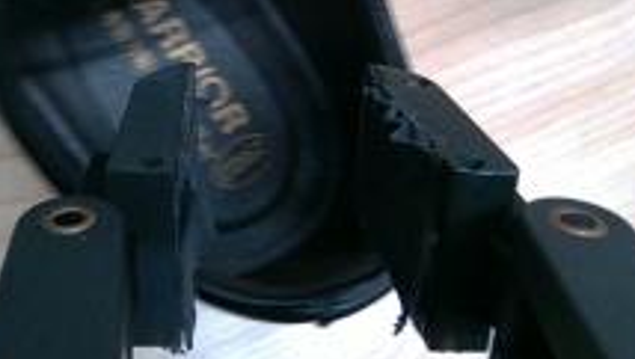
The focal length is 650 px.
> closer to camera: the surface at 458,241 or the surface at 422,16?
surface at 458,241
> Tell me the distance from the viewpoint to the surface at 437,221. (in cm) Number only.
8.5
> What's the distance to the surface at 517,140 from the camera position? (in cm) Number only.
26.6
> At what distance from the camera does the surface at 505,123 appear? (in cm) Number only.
26.3
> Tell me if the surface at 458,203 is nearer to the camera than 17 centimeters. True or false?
True.
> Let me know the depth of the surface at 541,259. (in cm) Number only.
7.4
